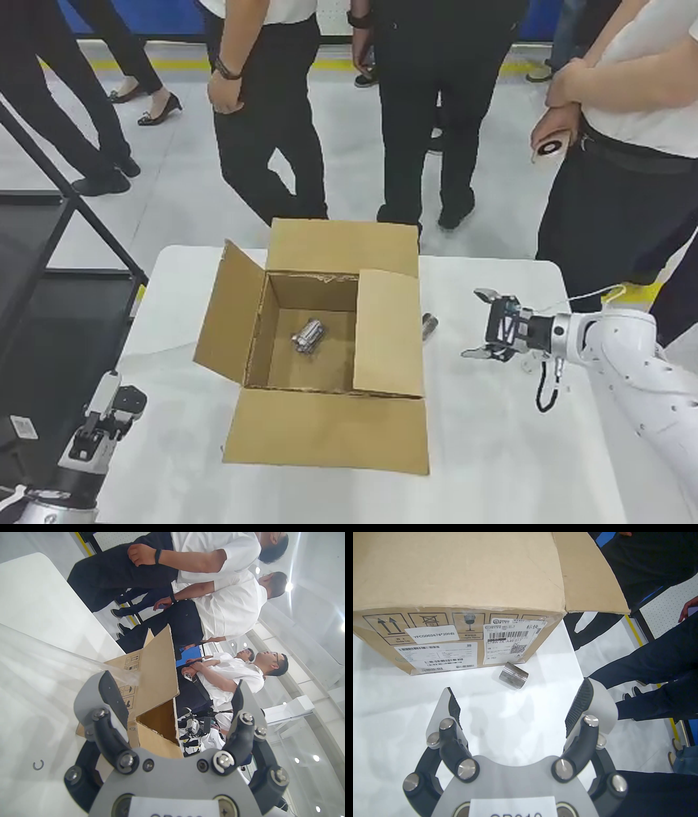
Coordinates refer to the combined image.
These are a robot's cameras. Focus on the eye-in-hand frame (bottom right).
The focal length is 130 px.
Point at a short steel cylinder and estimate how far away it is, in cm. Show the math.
Location: (513, 678)
Edges: (502, 670), (525, 682)
Size in pixels = √((525 − 502)² + (682 − 670)²) = 26 px
Physical size ≈ 4.8 cm
Distance from the camera = focal length × physical size / size in pixels = 130 × 4.8 / 26 = 24.0 cm
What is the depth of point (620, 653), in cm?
142.0
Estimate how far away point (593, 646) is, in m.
1.311
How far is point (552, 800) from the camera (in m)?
0.048
